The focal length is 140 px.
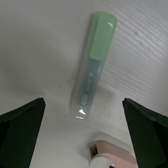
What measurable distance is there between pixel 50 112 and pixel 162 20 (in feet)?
0.543

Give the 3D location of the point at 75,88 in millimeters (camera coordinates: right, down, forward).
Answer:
(-10, 5, 160)

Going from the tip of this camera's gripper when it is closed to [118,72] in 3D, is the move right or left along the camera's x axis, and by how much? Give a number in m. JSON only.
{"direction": "right", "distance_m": 0.040}

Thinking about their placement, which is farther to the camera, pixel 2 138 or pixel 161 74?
pixel 161 74

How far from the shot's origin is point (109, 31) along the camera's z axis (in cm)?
13.0

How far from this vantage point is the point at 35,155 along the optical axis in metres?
0.190

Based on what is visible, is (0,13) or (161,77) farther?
(161,77)

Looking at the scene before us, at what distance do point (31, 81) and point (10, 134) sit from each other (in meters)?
0.079

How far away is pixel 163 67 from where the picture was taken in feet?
0.521

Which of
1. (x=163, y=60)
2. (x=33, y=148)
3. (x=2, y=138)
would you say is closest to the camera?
(x=2, y=138)

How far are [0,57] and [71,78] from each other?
0.078 m

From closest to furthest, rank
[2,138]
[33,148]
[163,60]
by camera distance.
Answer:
[2,138] → [33,148] → [163,60]

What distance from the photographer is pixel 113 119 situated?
0.178 meters

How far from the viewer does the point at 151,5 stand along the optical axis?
13.8 centimetres

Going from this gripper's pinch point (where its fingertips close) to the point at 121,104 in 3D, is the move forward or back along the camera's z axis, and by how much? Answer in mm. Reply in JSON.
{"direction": "forward", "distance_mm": 22}

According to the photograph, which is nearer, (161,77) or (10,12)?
(10,12)

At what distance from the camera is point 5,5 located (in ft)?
0.440

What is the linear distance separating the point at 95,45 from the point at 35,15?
6.6cm

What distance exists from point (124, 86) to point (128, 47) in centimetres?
4.5

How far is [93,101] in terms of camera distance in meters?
0.170

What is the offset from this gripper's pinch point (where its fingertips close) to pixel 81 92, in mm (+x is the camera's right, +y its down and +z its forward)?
(-3, -9, 3)

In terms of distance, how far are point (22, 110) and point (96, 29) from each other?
9.6cm

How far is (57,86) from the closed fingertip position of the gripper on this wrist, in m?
0.036

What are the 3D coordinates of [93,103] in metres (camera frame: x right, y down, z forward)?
(0.012, 0.024, 0.171)

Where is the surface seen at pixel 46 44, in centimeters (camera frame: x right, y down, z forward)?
(-3.9, -4.2, 14.6)

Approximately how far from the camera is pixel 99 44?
0.441 feet

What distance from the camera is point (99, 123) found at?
0.586ft
